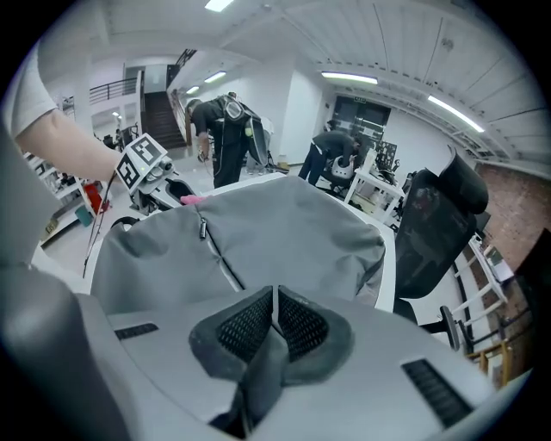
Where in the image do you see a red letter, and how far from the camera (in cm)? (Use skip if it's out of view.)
skip
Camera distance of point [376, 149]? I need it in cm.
Estimated at 110.7 cm.
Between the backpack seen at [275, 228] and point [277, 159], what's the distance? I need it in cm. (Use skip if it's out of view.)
Roughly 320.0 cm.
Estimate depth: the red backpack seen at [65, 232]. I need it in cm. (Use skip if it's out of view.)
skip
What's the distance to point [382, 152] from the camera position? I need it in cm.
I'd say 106.8 cm.
